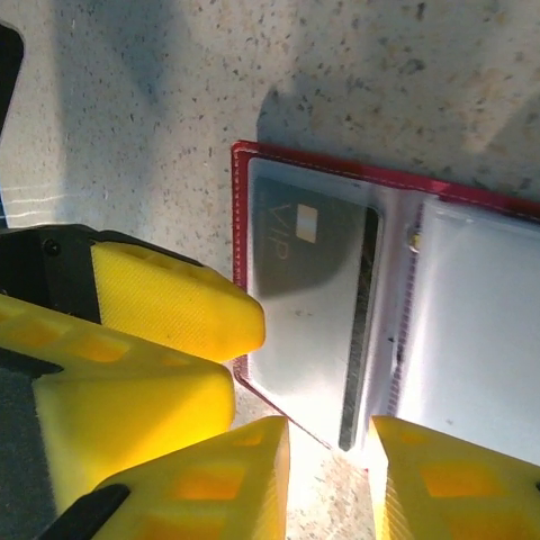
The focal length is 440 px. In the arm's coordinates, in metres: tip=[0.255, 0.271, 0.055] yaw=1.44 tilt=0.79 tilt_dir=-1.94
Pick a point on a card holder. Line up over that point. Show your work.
Card holder: at (512, 325)
Where the gripper would land: (421, 376)
Error right in the picture ~ 0.021 m
Error up in the picture ~ 0.021 m
Picture right, in the arm's axes = (cos(yaw), sin(yaw)) = (cos(1.44), sin(1.44)) = (0.130, 0.991)
Picture up, in the arm's axes = (-sin(yaw), cos(yaw)) = (-0.991, 0.130)
Move = error right * picture right + error up * picture up = 0.021 * (0.130, 0.991) + 0.021 * (-0.991, 0.130) = (-0.018, 0.024) m
Target = tip + move = (0.255, 0.271) + (-0.018, 0.024) = (0.237, 0.295) m
Distance to move = sqrt((-0.018)**2 + 0.024**2) = 0.030 m
Lined up to begin with (within 0.02 m)? 0.030 >= 0.02, so no
